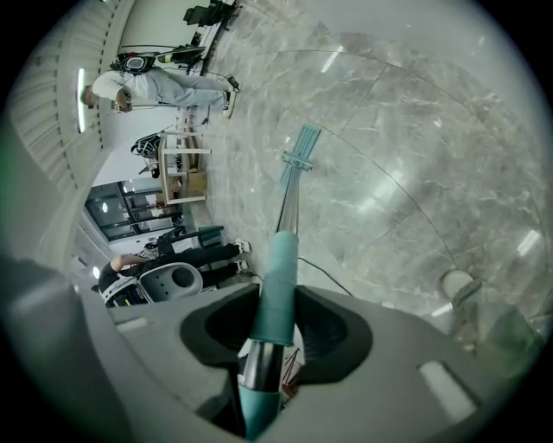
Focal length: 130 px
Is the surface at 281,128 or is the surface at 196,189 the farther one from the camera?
surface at 196,189
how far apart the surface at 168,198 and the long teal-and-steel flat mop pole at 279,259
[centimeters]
239.3
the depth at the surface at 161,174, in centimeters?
139.6
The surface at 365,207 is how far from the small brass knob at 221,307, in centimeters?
small brass knob not visible
